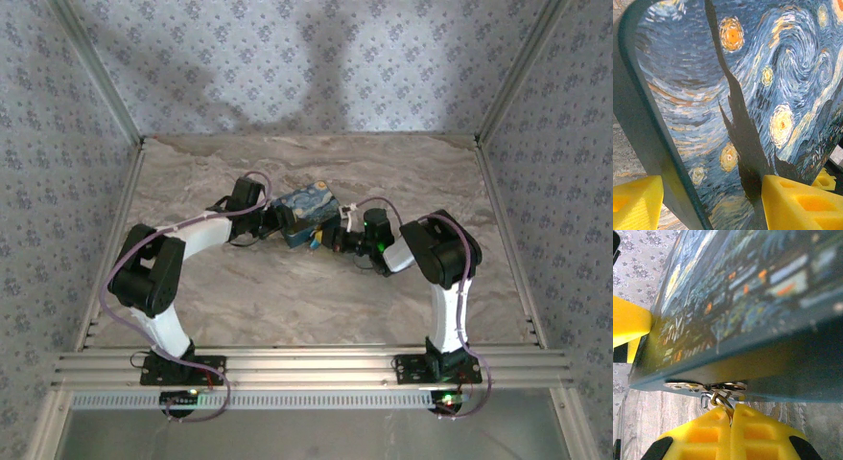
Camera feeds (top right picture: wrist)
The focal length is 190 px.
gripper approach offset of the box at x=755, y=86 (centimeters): 1.0
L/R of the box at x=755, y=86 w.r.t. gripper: right
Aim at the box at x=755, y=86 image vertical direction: up
